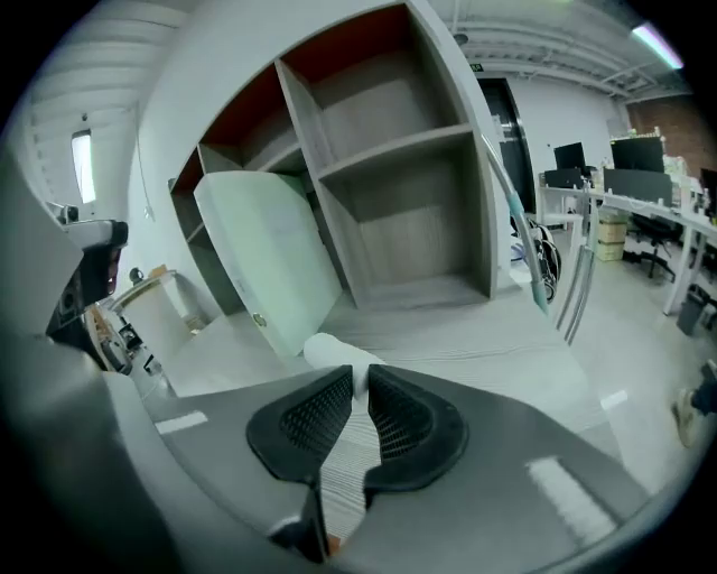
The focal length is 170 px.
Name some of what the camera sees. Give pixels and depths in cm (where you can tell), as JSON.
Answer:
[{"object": "white cylinder", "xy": [335, 354]}, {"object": "upright pale green flat panel", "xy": [270, 264], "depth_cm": 25.8}]

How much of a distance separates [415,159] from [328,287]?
1.121ft

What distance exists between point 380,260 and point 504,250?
0.309 meters

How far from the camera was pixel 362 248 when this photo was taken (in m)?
0.395

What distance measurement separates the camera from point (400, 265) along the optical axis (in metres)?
0.411

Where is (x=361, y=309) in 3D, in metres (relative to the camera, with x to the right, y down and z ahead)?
(0.000, 0.056, 0.356)

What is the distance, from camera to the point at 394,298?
0.359 meters

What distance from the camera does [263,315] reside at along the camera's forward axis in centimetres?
24.5

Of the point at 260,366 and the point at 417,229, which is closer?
the point at 260,366

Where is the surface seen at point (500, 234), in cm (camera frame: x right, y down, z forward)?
(32.2, -11.3, 31.9)

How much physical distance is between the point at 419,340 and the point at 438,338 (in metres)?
0.028

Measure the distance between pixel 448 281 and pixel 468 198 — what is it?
17.8 centimetres

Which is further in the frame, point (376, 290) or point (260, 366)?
point (376, 290)

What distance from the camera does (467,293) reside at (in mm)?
297

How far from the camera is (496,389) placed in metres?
0.133

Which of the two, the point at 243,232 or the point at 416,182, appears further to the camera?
the point at 416,182

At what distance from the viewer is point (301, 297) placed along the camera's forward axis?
0.316 meters

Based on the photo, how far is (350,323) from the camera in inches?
12.83
